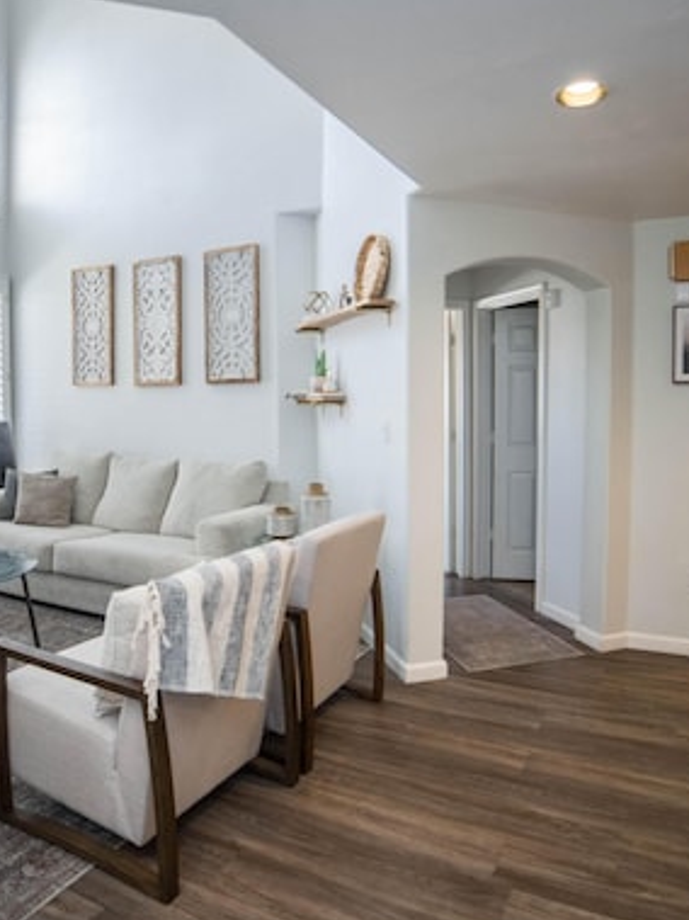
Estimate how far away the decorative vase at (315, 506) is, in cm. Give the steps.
Endpoints: (315, 481), (313, 529)
True span ≈ 27.3 cm
Span in pixels = √((315 − 313)² + (529 − 481)²) = 48 px
Focal length ≈ 650 px
Depth = focal length × true span / span in pixels = 650 × 27.3 / 48 = 369.7 cm
